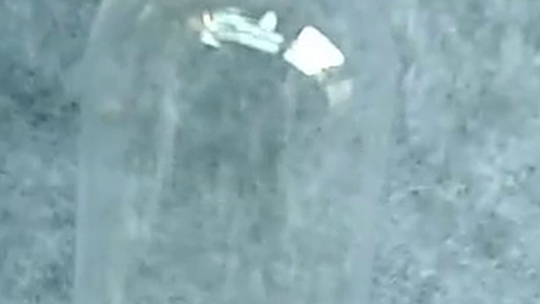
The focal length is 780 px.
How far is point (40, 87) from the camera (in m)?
0.121
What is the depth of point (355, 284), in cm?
13.4
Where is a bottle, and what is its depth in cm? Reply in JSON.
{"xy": [238, 91], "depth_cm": 11.9}
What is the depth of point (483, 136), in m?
0.133
